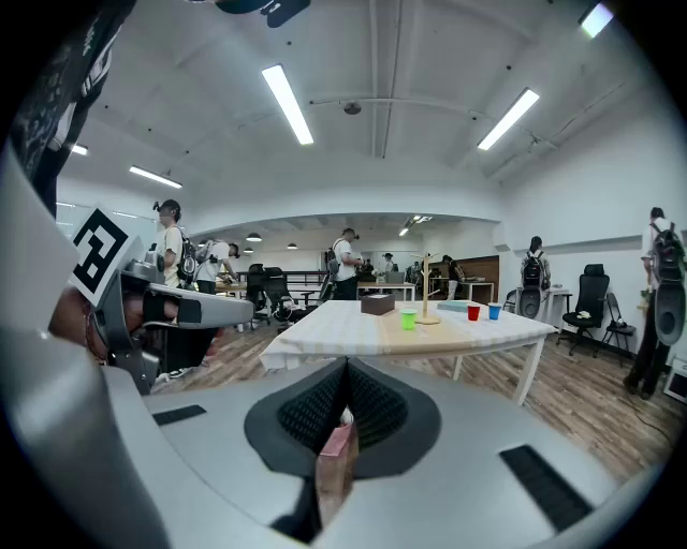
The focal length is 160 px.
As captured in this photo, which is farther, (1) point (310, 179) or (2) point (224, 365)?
(1) point (310, 179)

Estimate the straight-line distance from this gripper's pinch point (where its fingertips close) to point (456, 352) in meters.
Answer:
0.617

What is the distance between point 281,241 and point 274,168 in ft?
8.770

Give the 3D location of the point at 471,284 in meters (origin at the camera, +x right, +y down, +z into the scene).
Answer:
(3.313, 0.169, 3.721)

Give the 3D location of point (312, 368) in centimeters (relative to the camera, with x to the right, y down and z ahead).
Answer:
(-2.1, 5.5, 9.1)

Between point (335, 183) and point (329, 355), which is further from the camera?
point (335, 183)

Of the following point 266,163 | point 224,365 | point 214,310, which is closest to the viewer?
point 214,310

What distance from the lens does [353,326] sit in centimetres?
75.9

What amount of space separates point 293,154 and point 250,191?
140.3cm

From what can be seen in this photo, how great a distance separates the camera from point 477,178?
298.3 cm

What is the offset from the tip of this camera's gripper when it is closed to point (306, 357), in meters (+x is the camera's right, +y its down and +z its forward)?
(-0.144, 0.239, 0.448)

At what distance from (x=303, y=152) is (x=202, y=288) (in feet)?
11.645

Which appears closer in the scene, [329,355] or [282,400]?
[282,400]

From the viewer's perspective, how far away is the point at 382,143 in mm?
2704

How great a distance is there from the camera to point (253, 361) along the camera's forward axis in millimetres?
1761

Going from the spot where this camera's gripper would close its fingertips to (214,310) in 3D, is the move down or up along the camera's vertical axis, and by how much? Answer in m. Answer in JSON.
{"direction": "up", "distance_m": 0.024}

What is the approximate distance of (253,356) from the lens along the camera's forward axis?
74.36 inches

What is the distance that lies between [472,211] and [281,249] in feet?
19.333

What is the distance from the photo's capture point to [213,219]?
12.092 feet

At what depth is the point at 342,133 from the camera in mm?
2611

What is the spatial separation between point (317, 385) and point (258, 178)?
4740 mm

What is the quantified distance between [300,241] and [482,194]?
5625 millimetres

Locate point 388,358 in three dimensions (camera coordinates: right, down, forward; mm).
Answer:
(140, 279, 522)

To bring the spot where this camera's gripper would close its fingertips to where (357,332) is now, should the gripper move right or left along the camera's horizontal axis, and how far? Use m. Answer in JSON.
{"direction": "right", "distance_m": 0.052}

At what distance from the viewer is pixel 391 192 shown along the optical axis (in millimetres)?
3260

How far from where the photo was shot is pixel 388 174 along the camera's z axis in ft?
10.529

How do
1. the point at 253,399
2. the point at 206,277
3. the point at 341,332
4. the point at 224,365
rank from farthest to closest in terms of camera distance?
the point at 206,277
the point at 224,365
the point at 341,332
the point at 253,399
